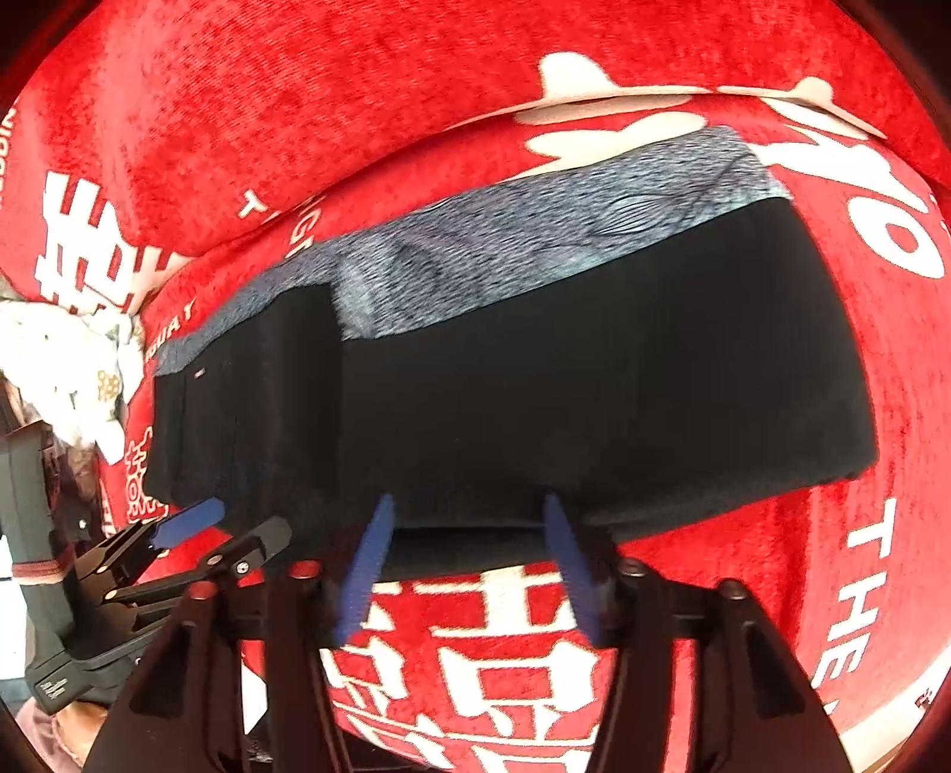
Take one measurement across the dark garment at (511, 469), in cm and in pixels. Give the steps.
True size ≈ 10.4 cm
Opposite edges: (481, 308), (529, 560)
Size in pixels = √((529 − 481)² + (560 − 308)²) = 257 px
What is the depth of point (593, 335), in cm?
13.2
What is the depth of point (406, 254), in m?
0.16
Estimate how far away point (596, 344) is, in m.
0.13
